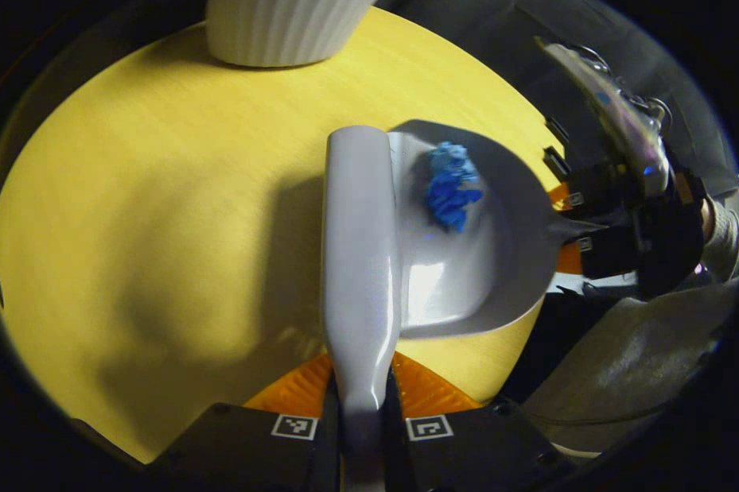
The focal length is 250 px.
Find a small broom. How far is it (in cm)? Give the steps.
Pixel: (359, 250)
Endpoints: (324, 323), (399, 323)
Size in pixels = 399 - 324 = 75 px
Real size ≈ 3.0 cm
Distance = focal length × real size / size in pixels = 250 × 3.0 / 75 = 10.0 cm
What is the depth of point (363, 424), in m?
0.079
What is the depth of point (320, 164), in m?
0.198
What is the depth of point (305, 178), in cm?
19.0
